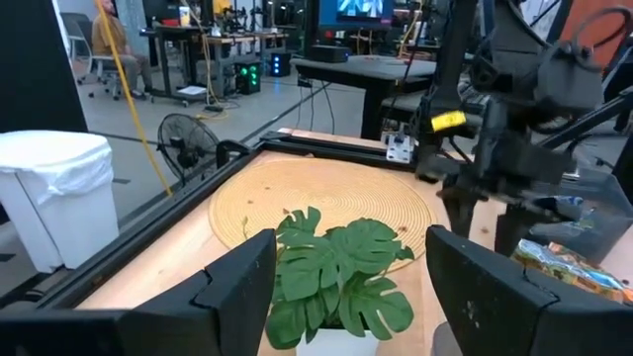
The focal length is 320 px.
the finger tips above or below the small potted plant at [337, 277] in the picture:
above
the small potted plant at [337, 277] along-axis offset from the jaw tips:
79 mm
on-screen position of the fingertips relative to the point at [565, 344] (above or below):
above
